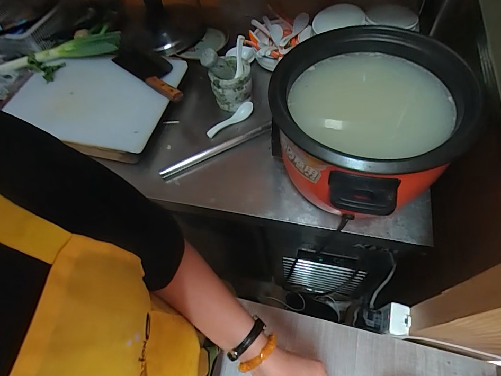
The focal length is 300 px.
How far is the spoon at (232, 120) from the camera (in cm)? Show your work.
Opposite edges: (209, 138), (253, 104)
Physical span across the view: about 14.5 cm
Apparent span = sqrt((253 - 209)^2 + (138 - 104)^2) = 56 px
Depth = focal length * physical span / apparent span = 300 * 14.5 / 56 = 77.7 cm
